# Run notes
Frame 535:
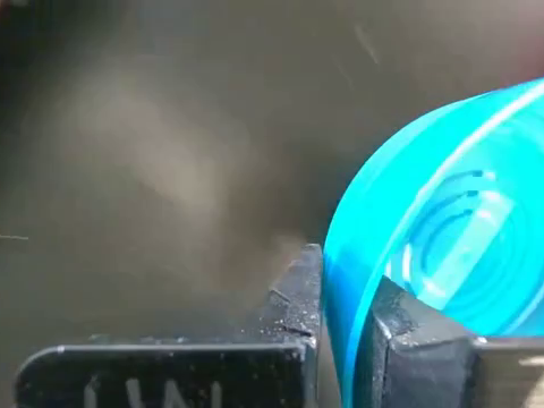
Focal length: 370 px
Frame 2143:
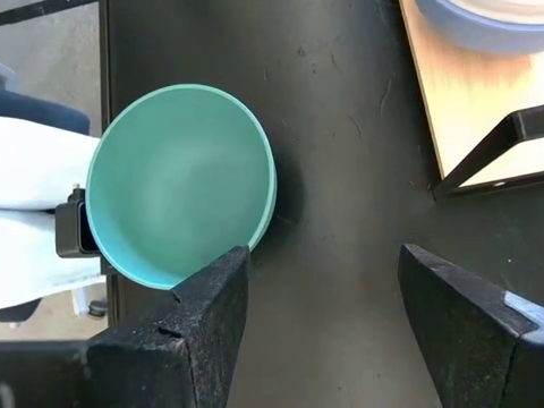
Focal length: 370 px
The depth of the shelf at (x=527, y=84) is 9 inches.
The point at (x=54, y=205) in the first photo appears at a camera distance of 8 inches.
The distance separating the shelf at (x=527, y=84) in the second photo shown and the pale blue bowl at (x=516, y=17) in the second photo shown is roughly 3 inches.
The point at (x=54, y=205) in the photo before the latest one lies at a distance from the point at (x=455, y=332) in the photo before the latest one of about 8 inches.
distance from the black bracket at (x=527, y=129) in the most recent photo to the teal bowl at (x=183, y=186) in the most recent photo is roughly 10 inches
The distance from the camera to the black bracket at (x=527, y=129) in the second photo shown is 4 inches.
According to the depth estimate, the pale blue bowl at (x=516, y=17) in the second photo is 7 inches from the camera.
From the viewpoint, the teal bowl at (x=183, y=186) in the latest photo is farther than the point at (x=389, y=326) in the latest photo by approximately 2 inches.
